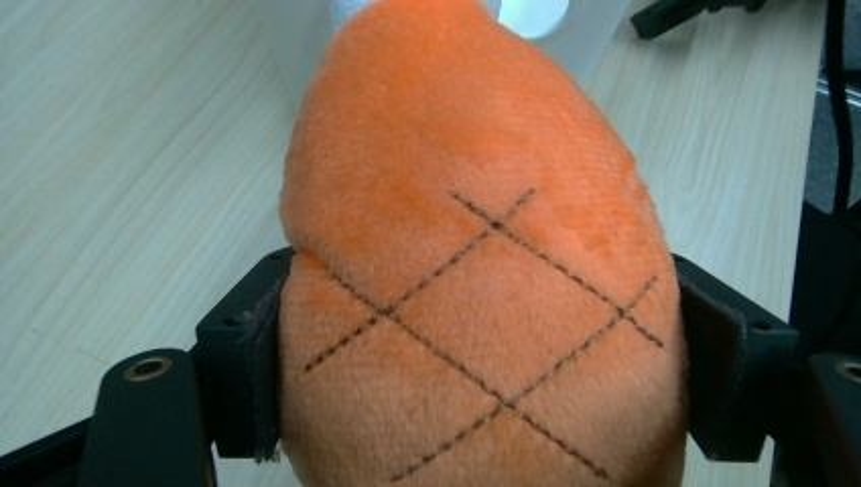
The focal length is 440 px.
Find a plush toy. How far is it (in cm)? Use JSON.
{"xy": [482, 339], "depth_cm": 6.3}
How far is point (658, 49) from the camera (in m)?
0.311
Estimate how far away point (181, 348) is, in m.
0.222
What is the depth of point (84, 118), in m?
0.267
